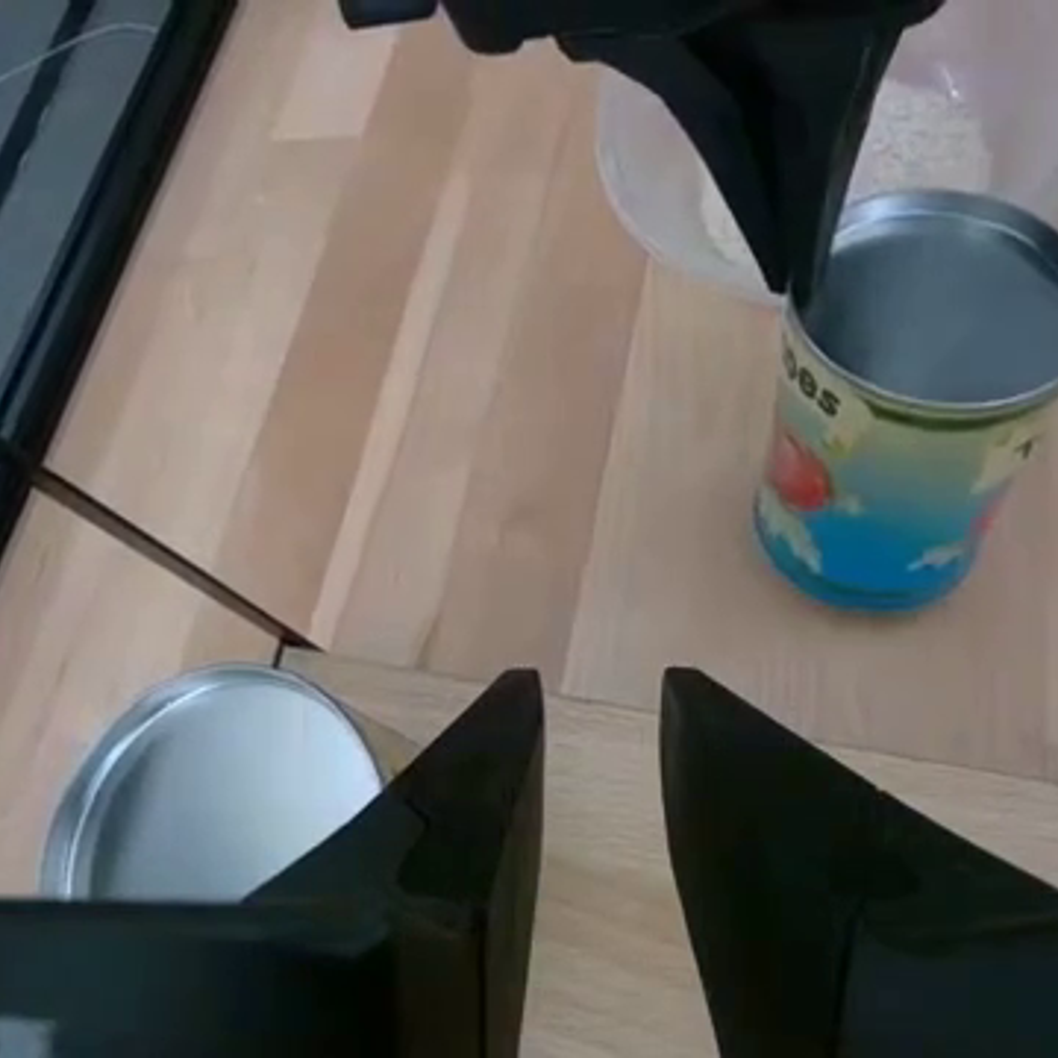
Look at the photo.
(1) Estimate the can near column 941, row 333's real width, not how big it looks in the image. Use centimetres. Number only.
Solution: 6.3
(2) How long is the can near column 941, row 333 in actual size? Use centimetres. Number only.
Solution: 11.3
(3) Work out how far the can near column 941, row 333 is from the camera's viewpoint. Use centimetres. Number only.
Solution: 21.8
